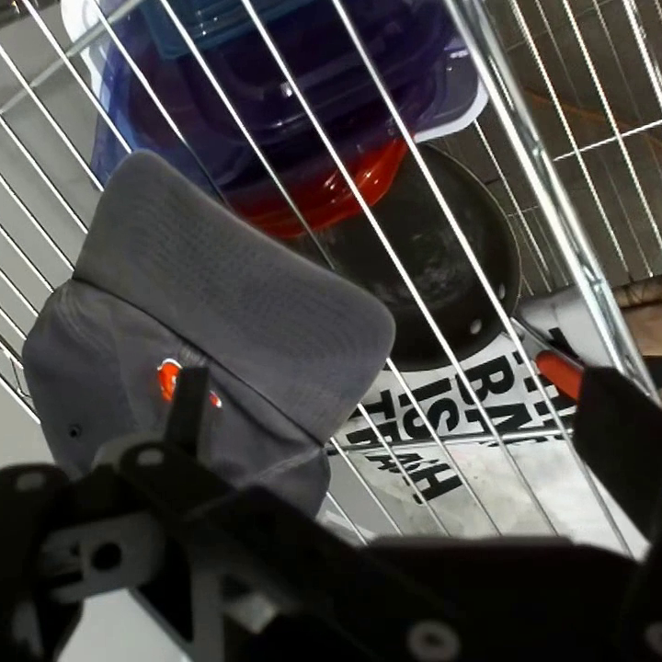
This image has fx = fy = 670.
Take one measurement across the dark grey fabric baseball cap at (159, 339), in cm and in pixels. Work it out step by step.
Physical size ≈ 15.7 cm
Opposite edges: (60, 287), (334, 431)
Apparent size = sqrt((334 - 60)^2 + (431 - 287)^2) = 310 px
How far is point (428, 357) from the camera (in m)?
0.672
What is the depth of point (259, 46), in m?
0.399
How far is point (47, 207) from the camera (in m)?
0.759
